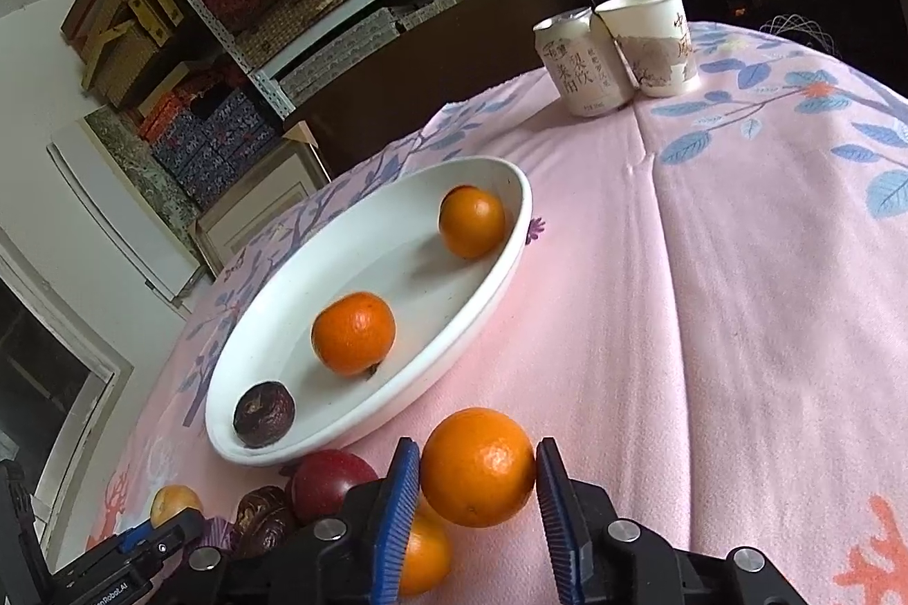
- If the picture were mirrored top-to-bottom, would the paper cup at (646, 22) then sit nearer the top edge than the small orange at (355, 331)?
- No.
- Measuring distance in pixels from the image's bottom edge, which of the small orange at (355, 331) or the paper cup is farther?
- The paper cup.
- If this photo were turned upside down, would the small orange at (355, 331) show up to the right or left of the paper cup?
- Right.
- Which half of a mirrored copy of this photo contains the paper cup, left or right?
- Left.
